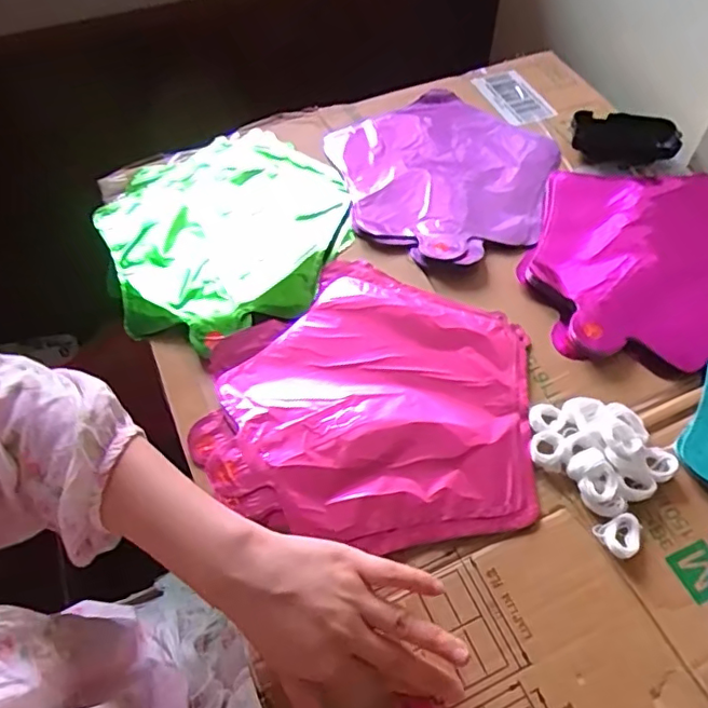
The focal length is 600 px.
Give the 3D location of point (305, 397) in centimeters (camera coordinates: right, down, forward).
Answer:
(-3.9, 3.5, 48.7)

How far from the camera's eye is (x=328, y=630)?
350 mm

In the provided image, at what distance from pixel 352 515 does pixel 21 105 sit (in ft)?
3.148

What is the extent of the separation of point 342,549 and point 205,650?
24.0cm

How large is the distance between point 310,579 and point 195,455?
0.150 m

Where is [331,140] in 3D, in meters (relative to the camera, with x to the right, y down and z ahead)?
(-0.026, -0.246, 0.697)

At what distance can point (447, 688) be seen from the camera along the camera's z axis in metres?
0.365

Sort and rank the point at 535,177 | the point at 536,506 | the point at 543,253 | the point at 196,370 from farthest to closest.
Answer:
the point at 535,177 > the point at 543,253 > the point at 196,370 > the point at 536,506

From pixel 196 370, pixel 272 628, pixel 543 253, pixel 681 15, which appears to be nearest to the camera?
pixel 272 628

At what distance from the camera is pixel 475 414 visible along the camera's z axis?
1.547ft

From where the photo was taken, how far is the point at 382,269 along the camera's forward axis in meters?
0.570

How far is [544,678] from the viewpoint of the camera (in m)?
0.380

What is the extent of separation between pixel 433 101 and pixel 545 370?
38.6cm

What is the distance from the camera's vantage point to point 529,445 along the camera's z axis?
0.458 meters

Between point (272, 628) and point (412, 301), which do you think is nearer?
point (272, 628)

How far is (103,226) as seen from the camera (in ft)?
2.002

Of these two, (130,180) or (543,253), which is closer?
(543,253)

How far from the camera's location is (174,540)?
36.0cm

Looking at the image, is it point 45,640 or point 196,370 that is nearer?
point 45,640

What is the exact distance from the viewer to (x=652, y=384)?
49.6cm

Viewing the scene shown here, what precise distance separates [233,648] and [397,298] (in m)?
0.341

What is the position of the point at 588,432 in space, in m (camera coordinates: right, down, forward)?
(0.175, 0.058, 0.451)

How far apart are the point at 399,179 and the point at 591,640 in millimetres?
453
